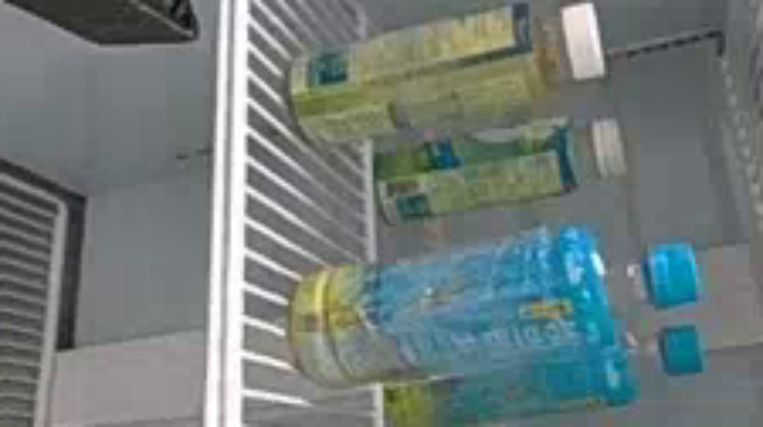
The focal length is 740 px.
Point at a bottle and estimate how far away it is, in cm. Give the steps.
Position in the image: (452, 76)
Edge pixels: (292, 114), (599, 44)
Size in pixels = sqrt((599 - 292)^2 + (114 - 44)^2) = 315 px
Real size ≈ 17.7 cm
Depth = focal length * real size / size in pixels = 740 * 17.7 / 315 = 41.6 cm
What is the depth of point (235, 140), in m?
0.364
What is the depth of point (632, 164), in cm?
67.3
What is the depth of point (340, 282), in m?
0.387
